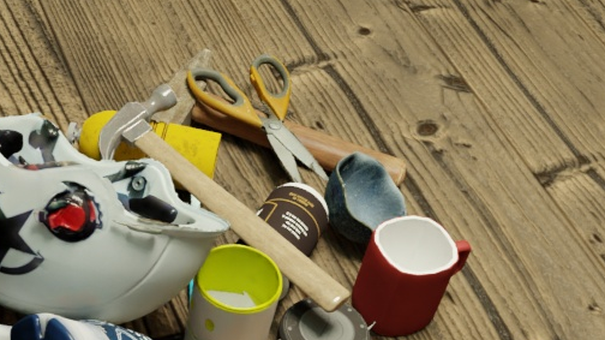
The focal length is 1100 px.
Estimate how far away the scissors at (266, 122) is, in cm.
126.6
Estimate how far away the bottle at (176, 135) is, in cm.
121.4
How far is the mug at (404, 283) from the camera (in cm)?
113.3
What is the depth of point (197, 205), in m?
1.14
